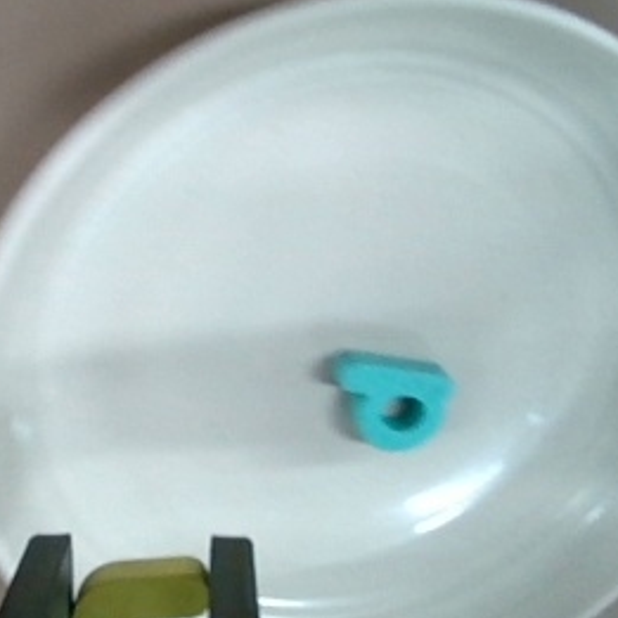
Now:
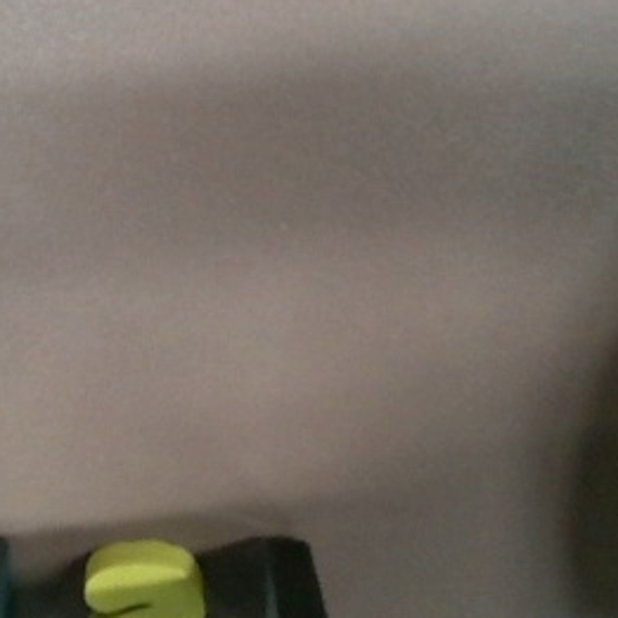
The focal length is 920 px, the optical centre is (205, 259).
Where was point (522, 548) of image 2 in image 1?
out of view
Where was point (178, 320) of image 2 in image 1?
out of view
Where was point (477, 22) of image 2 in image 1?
out of view
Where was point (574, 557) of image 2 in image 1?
out of view
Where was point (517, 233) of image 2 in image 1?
out of view
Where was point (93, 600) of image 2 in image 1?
out of view
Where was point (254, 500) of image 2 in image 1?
out of view
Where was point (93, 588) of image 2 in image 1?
out of view
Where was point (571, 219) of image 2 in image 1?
out of view
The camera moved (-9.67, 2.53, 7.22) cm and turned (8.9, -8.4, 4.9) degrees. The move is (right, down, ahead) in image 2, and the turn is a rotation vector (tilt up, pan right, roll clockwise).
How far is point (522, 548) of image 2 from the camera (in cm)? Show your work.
In image 1: out of view, so can't triangulate
Depth ≈ 15.5 cm
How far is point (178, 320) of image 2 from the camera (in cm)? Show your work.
In image 1: out of view, so can't triangulate
Depth ≈ 14.6 cm
